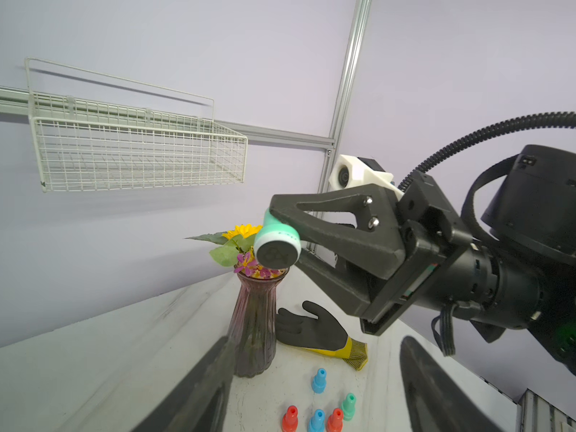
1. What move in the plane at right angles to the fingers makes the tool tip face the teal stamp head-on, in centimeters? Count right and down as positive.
(-2.3, -1.3)
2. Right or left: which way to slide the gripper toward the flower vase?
left
